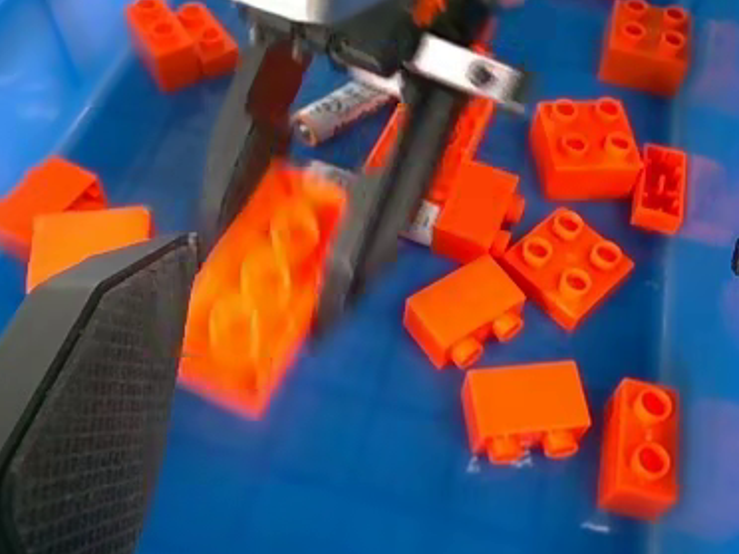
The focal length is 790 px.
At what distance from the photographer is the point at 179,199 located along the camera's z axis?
0.253m

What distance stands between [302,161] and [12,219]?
0.090 metres

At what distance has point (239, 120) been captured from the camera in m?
0.206

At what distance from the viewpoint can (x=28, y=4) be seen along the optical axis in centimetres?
22.9

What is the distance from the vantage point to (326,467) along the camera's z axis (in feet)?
0.691

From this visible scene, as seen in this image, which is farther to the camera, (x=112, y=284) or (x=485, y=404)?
(x=485, y=404)

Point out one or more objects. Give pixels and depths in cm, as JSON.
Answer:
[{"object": "battery", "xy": [342, 104], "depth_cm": 26.5}]

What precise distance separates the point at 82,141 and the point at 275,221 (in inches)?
3.66

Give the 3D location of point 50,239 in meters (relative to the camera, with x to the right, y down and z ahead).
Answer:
(-0.085, -0.010, 0.209)

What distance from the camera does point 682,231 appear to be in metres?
0.241

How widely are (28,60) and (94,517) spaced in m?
0.203

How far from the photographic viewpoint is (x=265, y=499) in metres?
0.206

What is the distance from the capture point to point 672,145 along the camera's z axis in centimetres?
27.0

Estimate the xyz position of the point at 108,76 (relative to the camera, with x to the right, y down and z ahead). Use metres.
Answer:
(-0.093, -0.071, 0.274)

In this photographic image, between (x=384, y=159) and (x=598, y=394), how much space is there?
0.300ft

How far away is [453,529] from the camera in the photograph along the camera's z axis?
0.203m

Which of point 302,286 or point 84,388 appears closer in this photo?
point 84,388

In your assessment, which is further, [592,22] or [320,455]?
[592,22]
